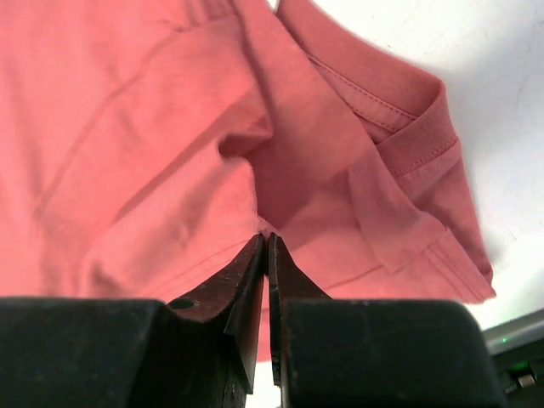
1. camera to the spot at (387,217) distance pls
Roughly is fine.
0.16 meters
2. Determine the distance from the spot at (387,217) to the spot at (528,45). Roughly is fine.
0.09 meters
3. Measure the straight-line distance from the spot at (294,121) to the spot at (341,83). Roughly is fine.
0.03 meters
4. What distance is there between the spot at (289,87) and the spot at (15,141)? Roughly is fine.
0.17 meters
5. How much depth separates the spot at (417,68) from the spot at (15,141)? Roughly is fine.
0.05 meters
